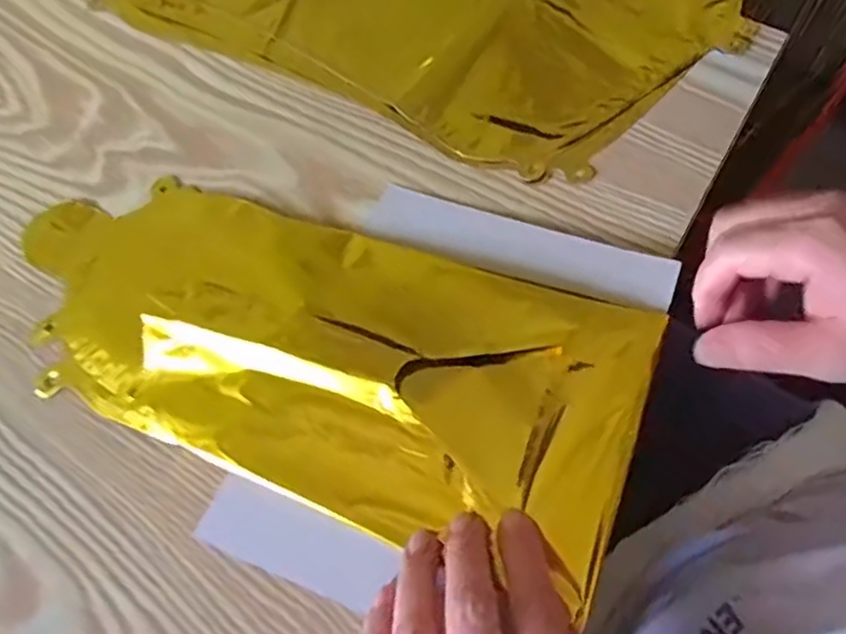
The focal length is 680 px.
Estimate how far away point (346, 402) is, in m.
0.318
